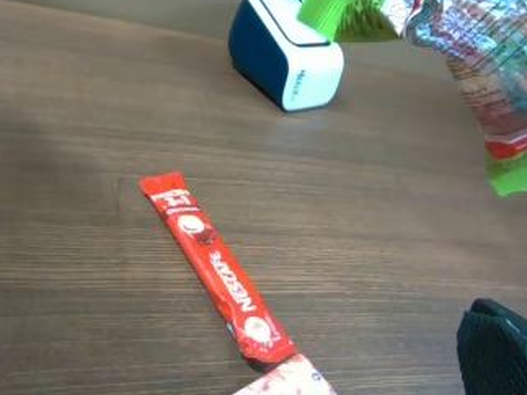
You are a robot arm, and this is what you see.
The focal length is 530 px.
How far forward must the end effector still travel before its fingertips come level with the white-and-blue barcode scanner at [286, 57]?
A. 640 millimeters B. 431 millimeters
B. 431 millimeters
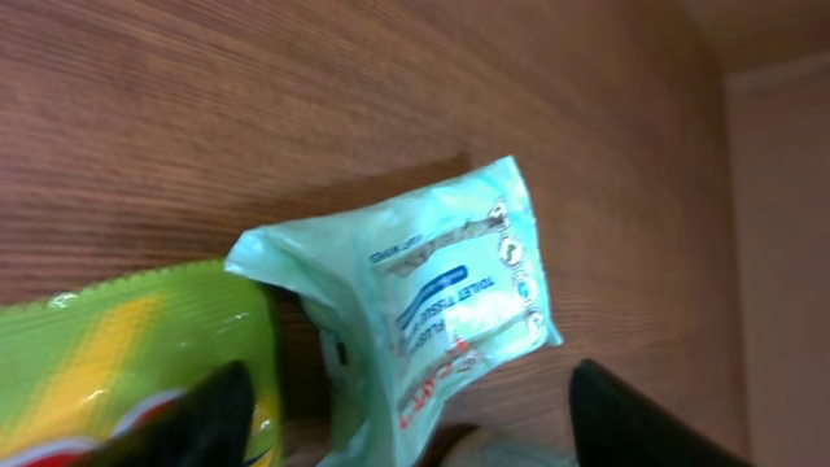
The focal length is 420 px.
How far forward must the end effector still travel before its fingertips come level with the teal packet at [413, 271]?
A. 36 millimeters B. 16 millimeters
A. 36 millimeters
